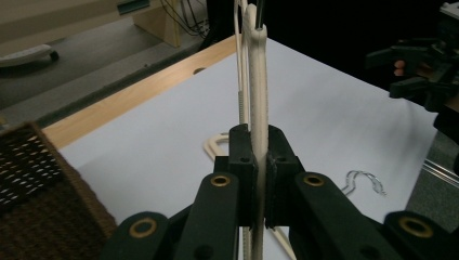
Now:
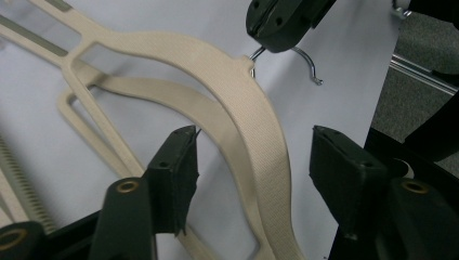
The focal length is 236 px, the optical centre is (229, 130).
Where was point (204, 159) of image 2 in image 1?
hidden
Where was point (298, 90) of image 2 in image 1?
[367, 193]
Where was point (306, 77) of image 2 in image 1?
[371, 187]
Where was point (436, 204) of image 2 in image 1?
on the gripper
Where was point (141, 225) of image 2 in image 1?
on the gripper
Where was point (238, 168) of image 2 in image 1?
hidden
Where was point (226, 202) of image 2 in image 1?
hidden
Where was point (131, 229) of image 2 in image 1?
on the gripper
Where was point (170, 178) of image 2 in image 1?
on the gripper
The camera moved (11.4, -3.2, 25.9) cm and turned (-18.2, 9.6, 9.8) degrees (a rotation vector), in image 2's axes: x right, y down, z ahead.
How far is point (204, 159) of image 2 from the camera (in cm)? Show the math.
Same point in image 1: hidden, so can't triangulate
Depth ≈ 13.9 cm
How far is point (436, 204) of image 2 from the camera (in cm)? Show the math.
Same point in image 1: it moves with the camera, so can't triangulate
Depth ≈ 5.8 cm
